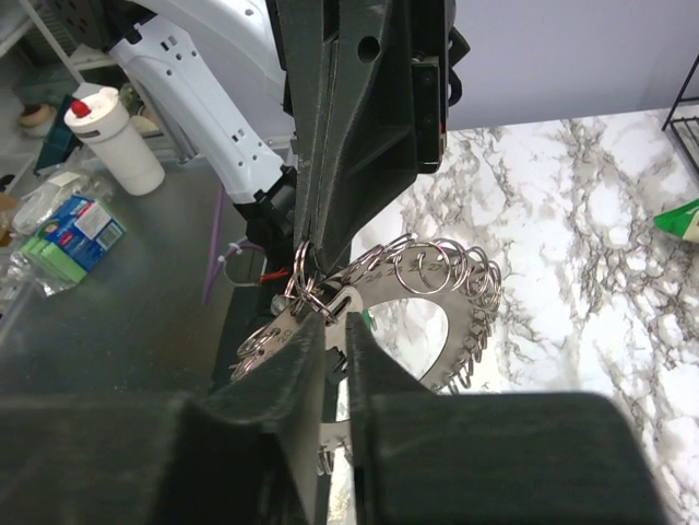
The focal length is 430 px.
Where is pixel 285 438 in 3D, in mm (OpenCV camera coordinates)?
(-10, 26, 64)

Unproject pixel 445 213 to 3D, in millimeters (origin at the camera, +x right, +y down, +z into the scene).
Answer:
(134, -74, 621)

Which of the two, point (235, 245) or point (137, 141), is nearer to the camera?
point (235, 245)

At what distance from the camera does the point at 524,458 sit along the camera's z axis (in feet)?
0.101

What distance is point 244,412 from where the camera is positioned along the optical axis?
0.068 metres

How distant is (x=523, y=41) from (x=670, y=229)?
33.9 cm

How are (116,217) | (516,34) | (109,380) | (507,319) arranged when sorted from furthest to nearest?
(116,217) → (516,34) → (109,380) → (507,319)

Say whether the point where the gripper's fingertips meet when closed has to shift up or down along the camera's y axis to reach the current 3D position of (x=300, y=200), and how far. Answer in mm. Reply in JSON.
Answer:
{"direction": "up", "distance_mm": 43}

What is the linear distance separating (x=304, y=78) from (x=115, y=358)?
1.805ft

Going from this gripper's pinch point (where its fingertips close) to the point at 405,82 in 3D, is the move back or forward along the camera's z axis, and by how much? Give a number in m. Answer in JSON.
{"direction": "forward", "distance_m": 0.026}

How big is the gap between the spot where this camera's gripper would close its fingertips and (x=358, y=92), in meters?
0.081

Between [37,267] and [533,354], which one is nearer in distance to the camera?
[533,354]

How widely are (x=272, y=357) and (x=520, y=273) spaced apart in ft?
1.623

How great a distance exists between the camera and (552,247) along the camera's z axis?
55.4 cm

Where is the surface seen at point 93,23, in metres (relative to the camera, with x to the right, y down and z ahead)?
(-0.221, -0.206, 0.362)

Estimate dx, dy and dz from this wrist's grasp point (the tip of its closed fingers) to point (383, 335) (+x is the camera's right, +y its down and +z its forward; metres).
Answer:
(0.045, 0.066, 0.375)

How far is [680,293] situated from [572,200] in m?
0.177

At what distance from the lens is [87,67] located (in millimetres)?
2138

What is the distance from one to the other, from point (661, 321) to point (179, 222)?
68.9 cm

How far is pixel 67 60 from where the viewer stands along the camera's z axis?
7.025 feet

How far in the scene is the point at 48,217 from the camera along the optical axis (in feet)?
2.190

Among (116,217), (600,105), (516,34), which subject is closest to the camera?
(516,34)

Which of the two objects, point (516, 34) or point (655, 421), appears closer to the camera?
point (655, 421)

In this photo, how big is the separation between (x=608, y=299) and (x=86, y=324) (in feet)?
2.294

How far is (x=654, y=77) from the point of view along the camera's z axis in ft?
2.167

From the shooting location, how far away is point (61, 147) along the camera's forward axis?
1.870 m

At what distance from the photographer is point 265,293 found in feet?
1.933
